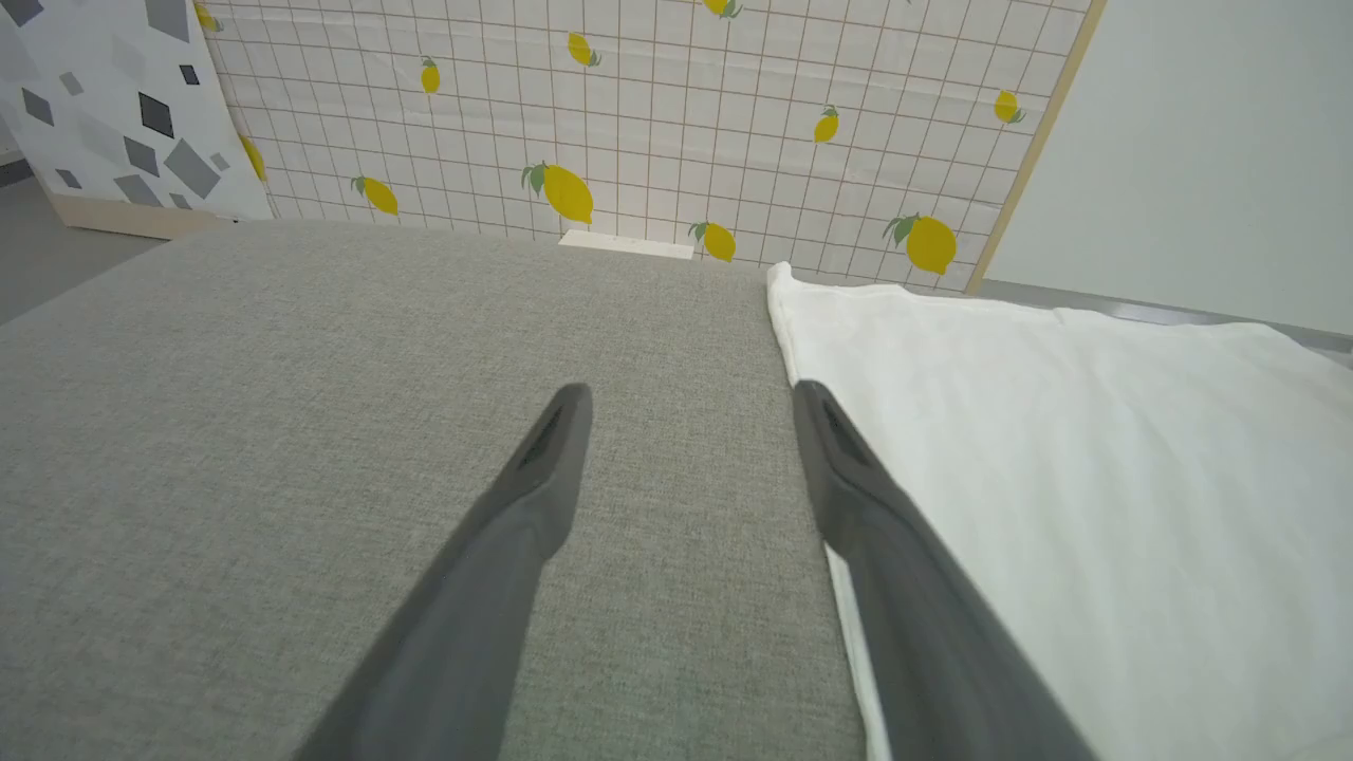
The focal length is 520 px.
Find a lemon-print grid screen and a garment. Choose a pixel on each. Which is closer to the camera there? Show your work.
Lemon-print grid screen: pixel (634, 116), depth ~ 77.2 cm
Garment: pixel (1078, 442), depth ~ 22.9 cm
Comparison: 22.9 < 77.2
Closer: garment
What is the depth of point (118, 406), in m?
0.21
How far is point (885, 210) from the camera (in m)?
0.80
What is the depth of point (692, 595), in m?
0.16
